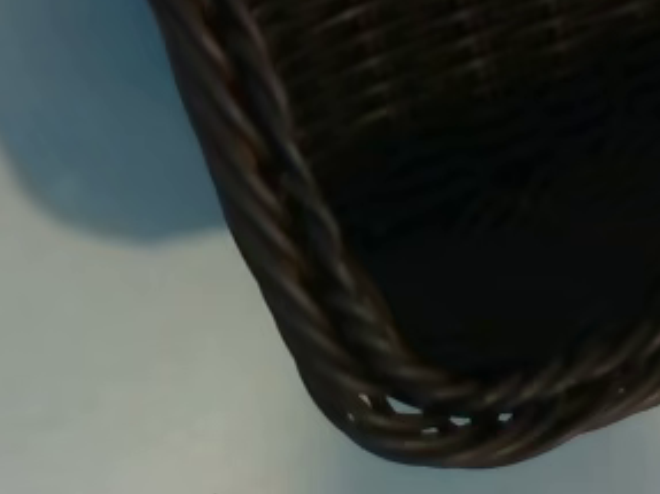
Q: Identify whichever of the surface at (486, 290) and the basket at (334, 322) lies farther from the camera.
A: surface at (486, 290)
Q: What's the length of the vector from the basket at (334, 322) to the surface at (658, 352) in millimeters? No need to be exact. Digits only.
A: 76
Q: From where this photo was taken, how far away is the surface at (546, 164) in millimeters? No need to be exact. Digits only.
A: 358
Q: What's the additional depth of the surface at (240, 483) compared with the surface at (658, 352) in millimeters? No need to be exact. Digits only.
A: 108
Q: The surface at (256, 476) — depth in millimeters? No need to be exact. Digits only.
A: 380
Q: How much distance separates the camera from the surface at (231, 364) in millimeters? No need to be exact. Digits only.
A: 370
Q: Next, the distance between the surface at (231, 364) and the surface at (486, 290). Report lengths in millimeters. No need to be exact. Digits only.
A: 102
